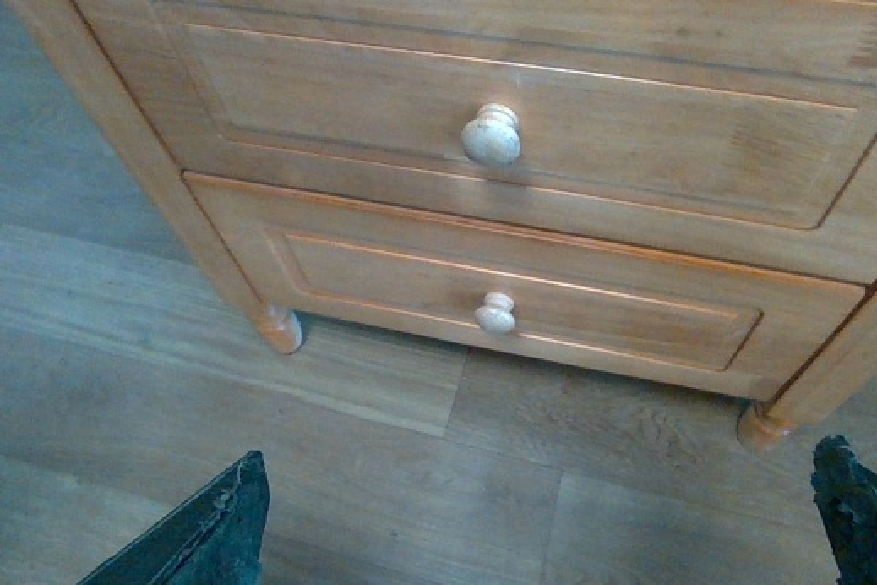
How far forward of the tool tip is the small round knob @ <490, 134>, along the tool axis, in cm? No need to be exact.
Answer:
Around 20 cm to go.
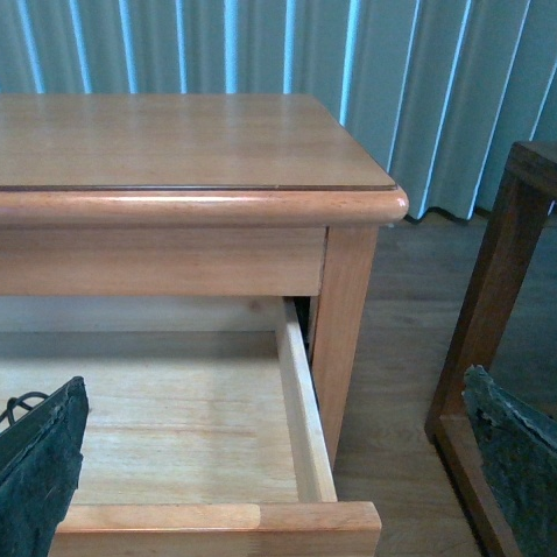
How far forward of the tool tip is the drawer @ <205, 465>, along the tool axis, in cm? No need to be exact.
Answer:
Around 17 cm to go.
